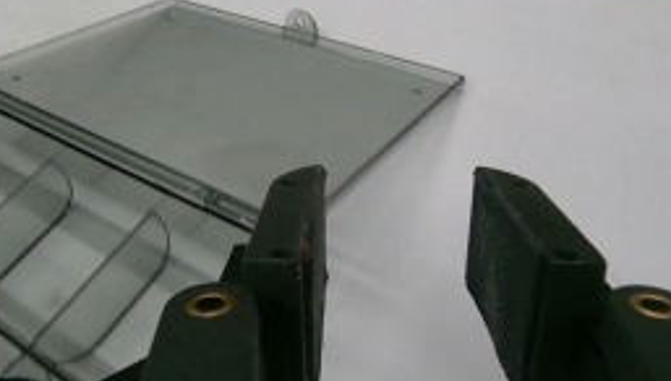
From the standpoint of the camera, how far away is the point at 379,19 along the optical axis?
29.0 centimetres

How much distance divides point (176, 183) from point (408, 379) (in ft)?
0.313

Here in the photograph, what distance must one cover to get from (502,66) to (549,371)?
0.201 meters

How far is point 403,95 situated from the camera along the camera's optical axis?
0.254 metres

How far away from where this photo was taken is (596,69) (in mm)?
243

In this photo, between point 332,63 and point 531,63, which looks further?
point 332,63

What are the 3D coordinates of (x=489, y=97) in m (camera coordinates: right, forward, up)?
(0.067, 0.244, 0.040)

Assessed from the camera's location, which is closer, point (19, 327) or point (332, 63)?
point (19, 327)

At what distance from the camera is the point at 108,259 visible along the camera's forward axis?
22.2 cm

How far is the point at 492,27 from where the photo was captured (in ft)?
0.892

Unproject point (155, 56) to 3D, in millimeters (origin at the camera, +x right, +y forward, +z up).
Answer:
(-95, 304, 71)

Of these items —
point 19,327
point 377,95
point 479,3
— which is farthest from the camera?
point 479,3

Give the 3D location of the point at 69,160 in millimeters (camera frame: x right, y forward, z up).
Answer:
(-103, 224, 12)

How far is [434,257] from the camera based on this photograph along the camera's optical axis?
0.658 ft

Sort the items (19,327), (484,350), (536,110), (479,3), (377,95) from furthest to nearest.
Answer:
1. (479,3)
2. (377,95)
3. (536,110)
4. (19,327)
5. (484,350)

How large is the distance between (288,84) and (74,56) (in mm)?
132

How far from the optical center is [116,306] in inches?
8.11

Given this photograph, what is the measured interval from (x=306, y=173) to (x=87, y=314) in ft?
0.477

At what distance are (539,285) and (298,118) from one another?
0.632 feet

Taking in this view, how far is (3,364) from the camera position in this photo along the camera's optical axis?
0.202 metres

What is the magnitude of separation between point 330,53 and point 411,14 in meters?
0.048

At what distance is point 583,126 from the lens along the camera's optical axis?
225mm

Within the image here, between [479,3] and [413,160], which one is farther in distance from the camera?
[479,3]
